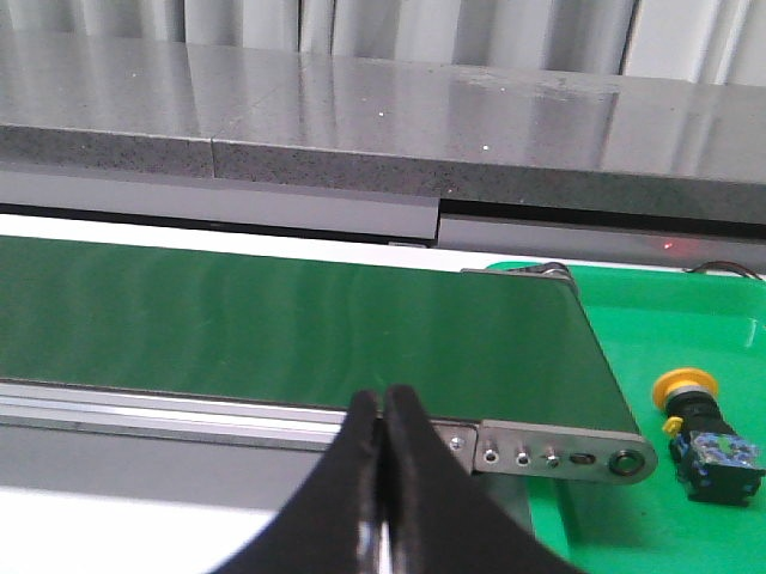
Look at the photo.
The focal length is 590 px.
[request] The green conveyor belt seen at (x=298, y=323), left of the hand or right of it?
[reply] Left.
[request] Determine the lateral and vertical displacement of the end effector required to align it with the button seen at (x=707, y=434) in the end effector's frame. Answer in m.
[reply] 0.177 m to the right / 0.128 m down.
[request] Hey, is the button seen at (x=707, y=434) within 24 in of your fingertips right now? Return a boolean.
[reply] True
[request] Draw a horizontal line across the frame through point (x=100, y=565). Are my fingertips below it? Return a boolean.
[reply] False.
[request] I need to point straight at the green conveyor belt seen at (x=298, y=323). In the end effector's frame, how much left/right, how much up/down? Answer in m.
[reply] 0.050 m to the left / 0.074 m down.
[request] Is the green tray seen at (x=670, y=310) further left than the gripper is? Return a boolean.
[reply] False
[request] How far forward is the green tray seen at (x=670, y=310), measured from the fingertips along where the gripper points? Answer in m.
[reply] 0.358 m.
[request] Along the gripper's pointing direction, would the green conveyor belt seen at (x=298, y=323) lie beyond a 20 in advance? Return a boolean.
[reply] False
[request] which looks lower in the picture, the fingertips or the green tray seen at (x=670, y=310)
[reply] The fingertips.
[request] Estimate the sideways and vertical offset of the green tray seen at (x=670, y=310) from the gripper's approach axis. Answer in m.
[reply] 0.238 m to the right / 0.132 m down.
